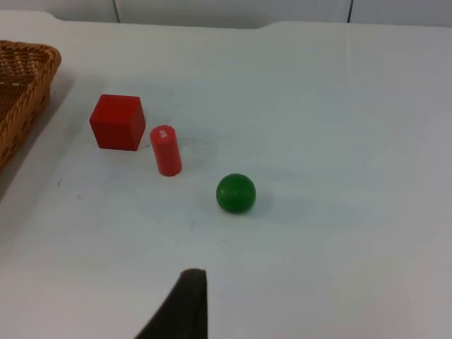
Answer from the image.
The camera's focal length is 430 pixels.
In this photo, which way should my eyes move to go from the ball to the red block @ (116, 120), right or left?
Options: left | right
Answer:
left
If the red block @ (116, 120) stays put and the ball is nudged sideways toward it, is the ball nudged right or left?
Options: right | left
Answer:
left
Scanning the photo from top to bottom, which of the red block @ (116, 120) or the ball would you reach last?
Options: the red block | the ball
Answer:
the ball
